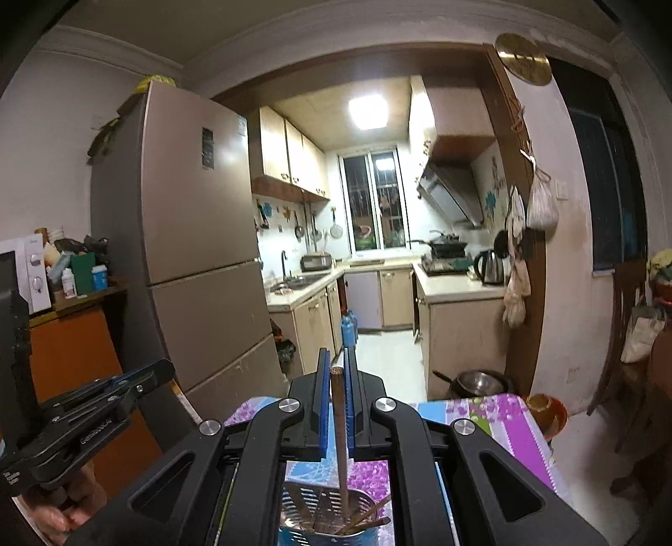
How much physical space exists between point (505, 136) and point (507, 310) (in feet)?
2.997

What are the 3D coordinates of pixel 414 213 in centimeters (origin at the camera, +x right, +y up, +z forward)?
(102.2, 92.7, 311.2)

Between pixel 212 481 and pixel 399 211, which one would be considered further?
pixel 399 211

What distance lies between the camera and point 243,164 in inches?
40.02

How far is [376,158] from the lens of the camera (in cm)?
313.4

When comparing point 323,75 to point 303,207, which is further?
point 303,207

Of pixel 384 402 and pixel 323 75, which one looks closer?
pixel 384 402

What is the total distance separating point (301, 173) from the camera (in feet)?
7.545

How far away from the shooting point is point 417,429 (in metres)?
0.066

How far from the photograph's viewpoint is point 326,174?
3.104 m

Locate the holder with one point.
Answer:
(331,520)

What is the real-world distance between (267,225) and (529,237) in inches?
87.66

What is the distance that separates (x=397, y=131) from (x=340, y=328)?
93.14 inches

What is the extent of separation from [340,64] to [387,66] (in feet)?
0.859

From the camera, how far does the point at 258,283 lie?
1127 millimetres

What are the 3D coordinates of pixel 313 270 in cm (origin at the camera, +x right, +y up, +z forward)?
(-25.4, 19.2, 307.8)

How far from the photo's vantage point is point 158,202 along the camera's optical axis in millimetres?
621

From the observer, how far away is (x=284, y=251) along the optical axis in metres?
2.609
